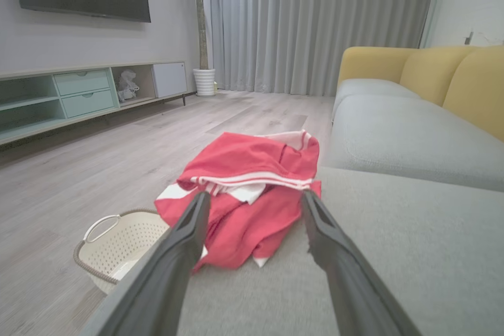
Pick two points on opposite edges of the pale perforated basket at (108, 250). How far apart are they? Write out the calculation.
Actual size ≈ 24.0 cm
Opposite edges: (88, 273), (146, 209)
Size in the image = √((146 − 88)² + (273 − 209)²) = 86 px
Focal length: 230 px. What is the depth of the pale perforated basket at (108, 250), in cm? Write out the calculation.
Distance = focal length × actual size ÷ size in the image = 230 × 24.0 ÷ 86 = 64.2 cm
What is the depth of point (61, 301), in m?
0.602
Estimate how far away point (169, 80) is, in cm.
241.9
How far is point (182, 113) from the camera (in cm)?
242.1
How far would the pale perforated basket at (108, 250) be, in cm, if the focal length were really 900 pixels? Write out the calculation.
Distance = focal length × actual size ÷ size in the image = 900 × 24.0 ÷ 86 = 251.2 cm
